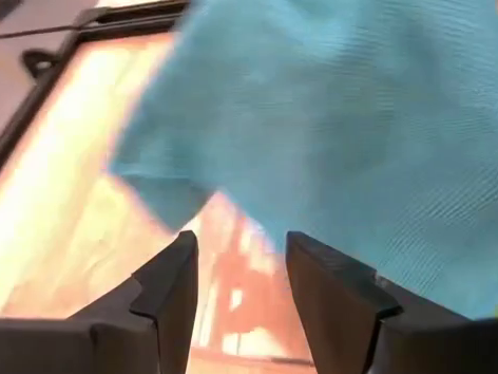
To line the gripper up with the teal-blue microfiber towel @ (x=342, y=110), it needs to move 4 cm to the right.
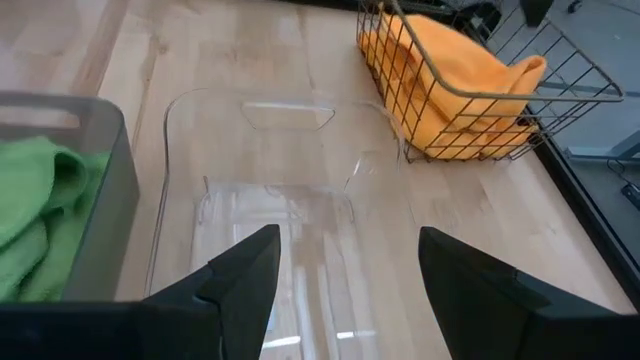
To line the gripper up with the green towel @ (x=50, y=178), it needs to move 17 cm to the left.
